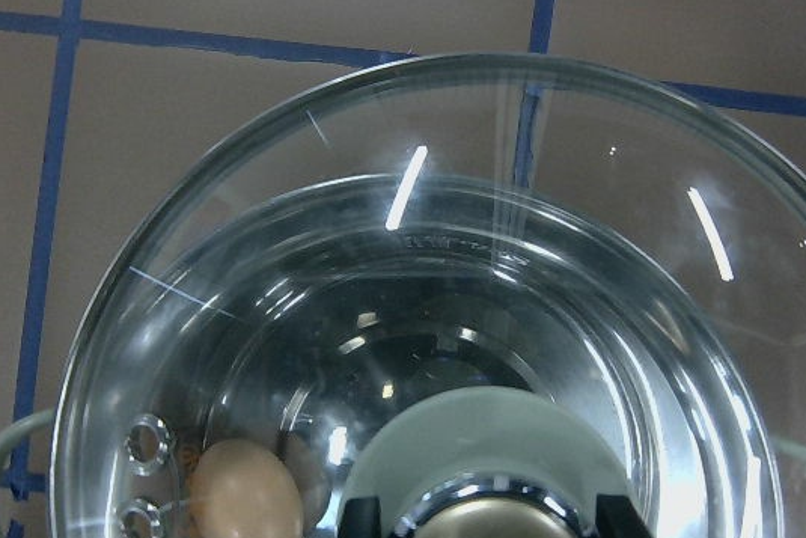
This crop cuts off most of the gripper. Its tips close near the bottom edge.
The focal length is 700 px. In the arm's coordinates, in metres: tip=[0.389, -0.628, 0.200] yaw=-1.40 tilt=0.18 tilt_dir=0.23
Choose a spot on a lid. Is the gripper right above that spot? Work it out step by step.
Lid: at (553, 229)
Where the gripper would land: (485, 535)
Gap right in the picture: about 0.027 m
Gap up in the picture: about 0.078 m
Picture right, in the arm's axes = (cos(yaw), sin(yaw)) = (cos(-1.40), sin(-1.40)) = (0.170, -0.985)
Picture up, in the arm's axes = (-sin(yaw), cos(yaw)) = (0.985, 0.170)
Move = gap right * picture right + gap up * picture up = 0.027 * (0.170, -0.985) + 0.078 * (0.985, 0.170) = (0.081, -0.013) m
New position = tip + move = (0.389, -0.628) + (0.081, -0.013) = (0.470, -0.641) m
Length of the move = sqrt(0.081^2 + (-0.013)^2) = 0.082 m
Lined up (within 0.02 m)? 0.082 >= 0.02, so no
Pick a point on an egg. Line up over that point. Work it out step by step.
Egg: at (244, 498)
Where the gripper would land: (485, 535)
Gap right in the picture: about -0.075 m
Gap up in the picture: about -0.007 m, ignoring height (the point only appears above the landing spot because of the viewpoint)
Picture right, in the arm's axes = (cos(yaw), sin(yaw)) = (cos(-1.40), sin(-1.40)) = (0.170, -0.985)
Picture up, in the arm's axes = (-sin(yaw), cos(yaw)) = (0.985, 0.170)
Move = gap right * picture right + gap up * picture up = -0.075 * (0.170, -0.985) + (-0.007) * (0.985, 0.170) = (-0.020, 0.073) m
New position = tip + move = (0.389, -0.628) + (-0.020, 0.073) = (0.369, -0.555) m
Length of the move = sqrt((-0.020)^2 + 0.073^2) = 0.076 m
Lined up to begin with (within 0.02 m)? 0.076 >= 0.02, so no
